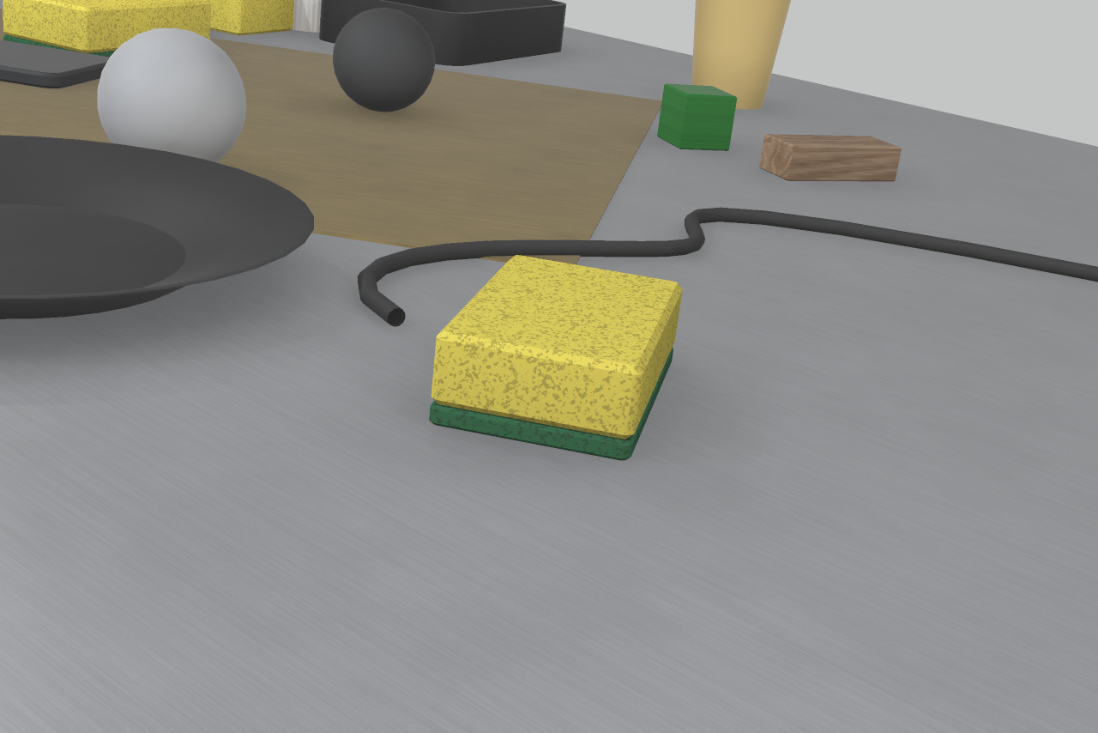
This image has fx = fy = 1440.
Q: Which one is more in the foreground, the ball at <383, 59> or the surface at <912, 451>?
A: The surface at <912, 451>.
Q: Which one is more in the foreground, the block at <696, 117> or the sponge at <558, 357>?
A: The sponge.
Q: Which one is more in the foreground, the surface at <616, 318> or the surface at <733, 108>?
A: The surface at <616, 318>.
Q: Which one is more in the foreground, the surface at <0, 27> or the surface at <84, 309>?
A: The surface at <84, 309>.
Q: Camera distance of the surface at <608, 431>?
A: About 39.3 cm.
